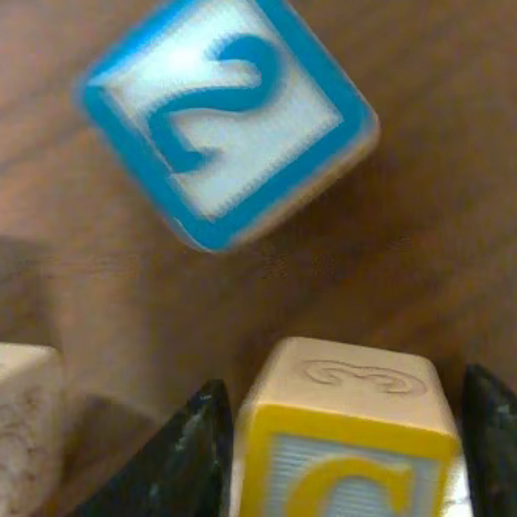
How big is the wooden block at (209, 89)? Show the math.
Real size ≈ 3.2 cm
Opposite edges: (150, 15), (300, 202)
Size in pixels = sqrt((300 - 150)^2 + (202 - 15)^2) = 240 px
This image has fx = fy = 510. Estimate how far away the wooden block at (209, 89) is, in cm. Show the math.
Depth = focal length * real size / size in pixels = 510 * 3.2 / 240 = 6.8 cm
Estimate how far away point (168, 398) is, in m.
0.104
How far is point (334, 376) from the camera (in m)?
0.084
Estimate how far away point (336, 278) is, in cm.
9.9
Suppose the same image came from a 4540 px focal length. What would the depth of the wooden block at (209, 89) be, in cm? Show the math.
Depth = focal length * real size / size in pixels = 4540 * 3.2 / 240 = 60.5 cm
